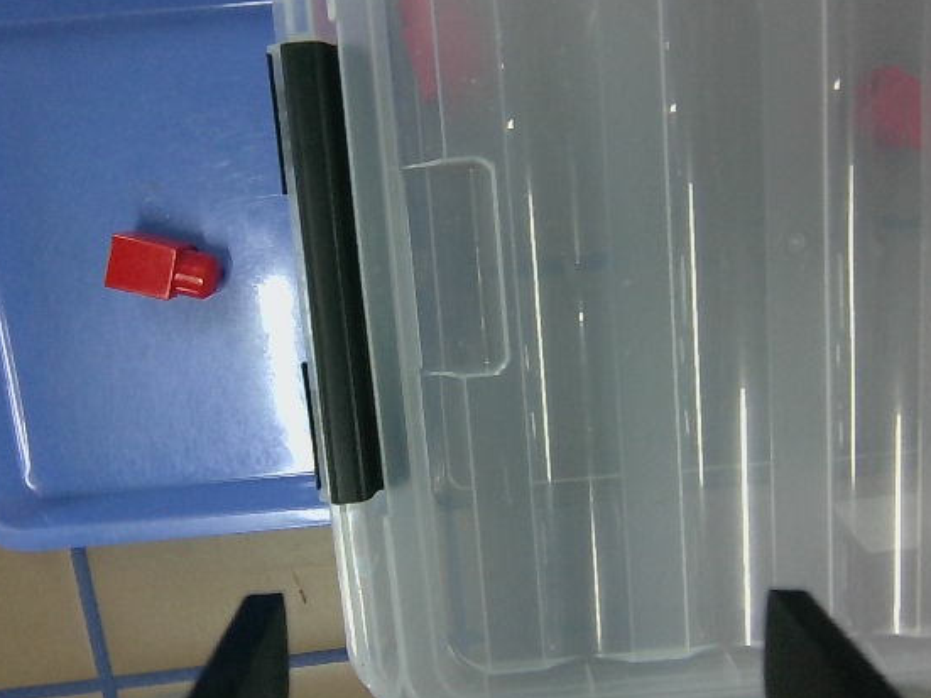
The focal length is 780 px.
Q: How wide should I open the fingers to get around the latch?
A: ~2 cm
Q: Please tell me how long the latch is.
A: ~17 cm
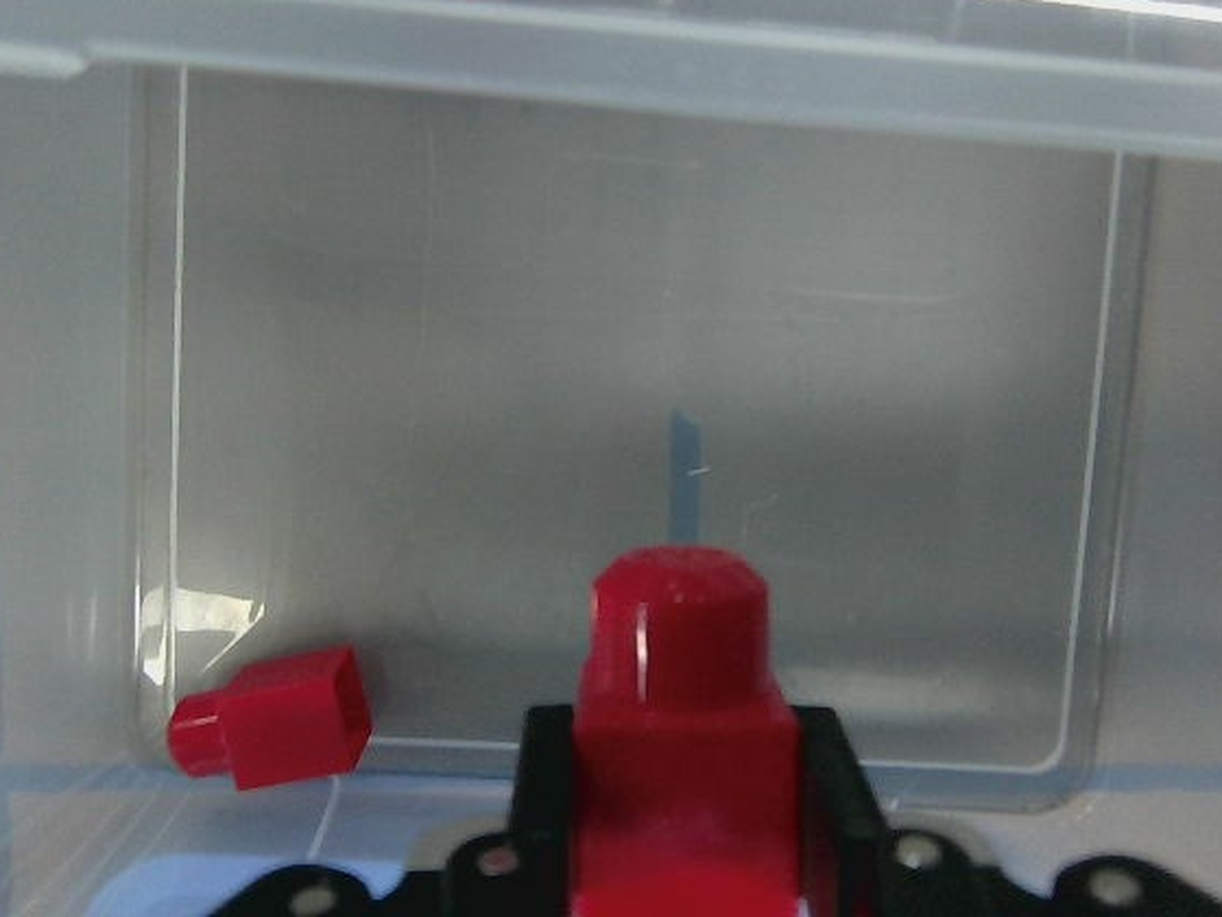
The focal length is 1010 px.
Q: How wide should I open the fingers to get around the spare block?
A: ~4 cm
